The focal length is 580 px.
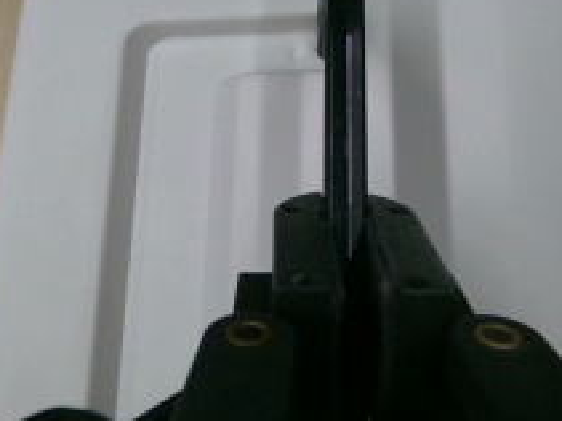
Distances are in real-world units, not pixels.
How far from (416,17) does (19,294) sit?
11.8 centimetres

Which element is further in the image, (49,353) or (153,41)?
(153,41)

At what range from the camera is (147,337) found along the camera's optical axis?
135 millimetres

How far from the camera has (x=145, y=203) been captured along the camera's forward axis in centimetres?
14.7

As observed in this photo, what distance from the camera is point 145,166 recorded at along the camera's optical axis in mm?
150

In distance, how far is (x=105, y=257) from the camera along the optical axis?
140mm

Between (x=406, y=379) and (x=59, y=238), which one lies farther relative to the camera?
(x=59, y=238)

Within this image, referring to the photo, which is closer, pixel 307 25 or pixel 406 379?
pixel 406 379

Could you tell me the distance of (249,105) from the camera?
147 mm

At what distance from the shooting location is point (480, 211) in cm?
12.8

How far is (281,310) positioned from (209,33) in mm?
101

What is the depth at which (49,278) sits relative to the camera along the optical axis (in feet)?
0.45

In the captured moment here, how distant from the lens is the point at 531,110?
0.427 ft

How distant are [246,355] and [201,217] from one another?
78 mm

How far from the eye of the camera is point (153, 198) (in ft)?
0.48

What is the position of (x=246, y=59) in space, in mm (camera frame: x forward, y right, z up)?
(151, -9, 39)

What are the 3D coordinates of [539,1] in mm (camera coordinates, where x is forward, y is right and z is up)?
(135, 61, 49)

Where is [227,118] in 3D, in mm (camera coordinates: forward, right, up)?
(148, -14, 24)

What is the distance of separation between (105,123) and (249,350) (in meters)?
0.10

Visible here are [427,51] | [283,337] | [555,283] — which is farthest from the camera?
[427,51]

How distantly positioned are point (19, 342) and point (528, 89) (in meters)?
0.13

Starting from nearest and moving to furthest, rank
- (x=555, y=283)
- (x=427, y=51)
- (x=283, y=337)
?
(x=283, y=337), (x=555, y=283), (x=427, y=51)

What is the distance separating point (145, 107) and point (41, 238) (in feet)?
0.14
